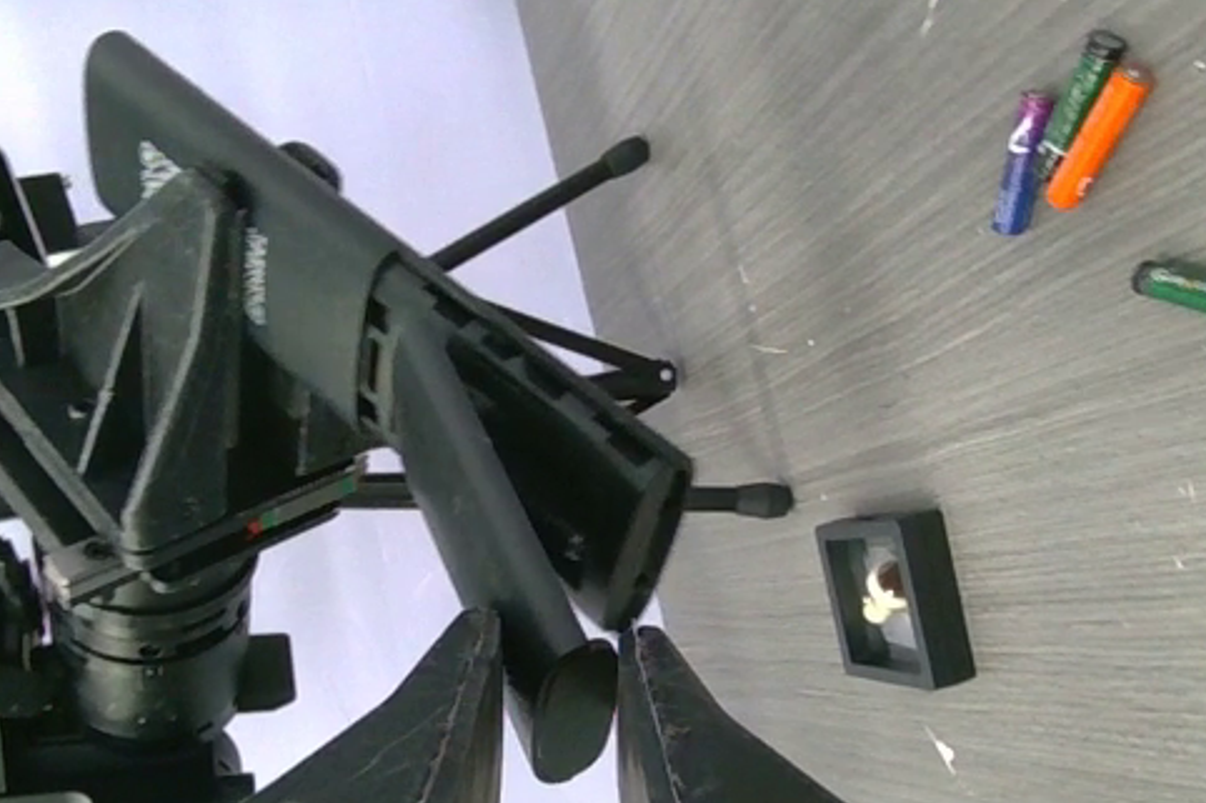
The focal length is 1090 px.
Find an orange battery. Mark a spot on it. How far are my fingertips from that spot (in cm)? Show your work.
Where the fingertips would meet: at (561, 644), depth ~ 14.9 cm
Orange battery: at (1127, 86), depth ~ 28.8 cm
Forward = object depth - fingertip depth = 28.8 - 14.9 = 13.9 cm
Right of the fingertips ~ 14.9 cm
Down from the fingertips ~ -13.4 cm
Straight-line distance = sqrt(forward**2 + right**2 + down**2) = sqrt(13.9**2 + 14.9**2 + (-13.4)**2) = 24.4 cm
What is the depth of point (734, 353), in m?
0.571
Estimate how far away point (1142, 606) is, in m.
0.336
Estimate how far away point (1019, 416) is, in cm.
37.0
